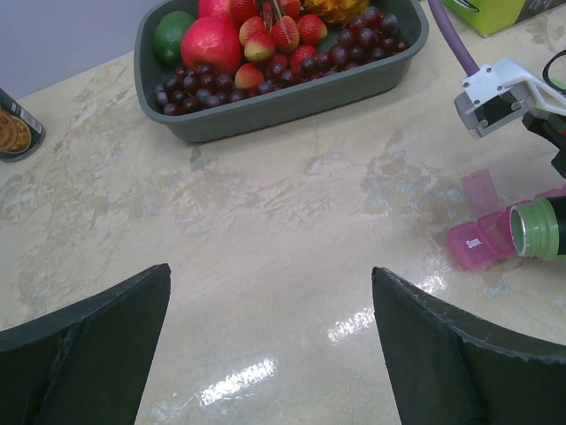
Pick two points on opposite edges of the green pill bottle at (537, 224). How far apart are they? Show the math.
Real size ≈ 4.4 cm
Edge pixels: (537, 199), (537, 257)
Size in the image = 257 − 199 = 58 px
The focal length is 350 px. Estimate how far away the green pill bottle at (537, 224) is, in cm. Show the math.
Depth = focal length × real size / size in the image = 350 × 4.4 / 58 = 26.6 cm
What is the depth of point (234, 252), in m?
0.361
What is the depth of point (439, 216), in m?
0.345
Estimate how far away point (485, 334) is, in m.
0.076
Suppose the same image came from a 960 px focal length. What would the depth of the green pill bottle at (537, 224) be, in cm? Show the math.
Depth = focal length × real size / size in the image = 960 × 4.4 / 58 = 72.8 cm
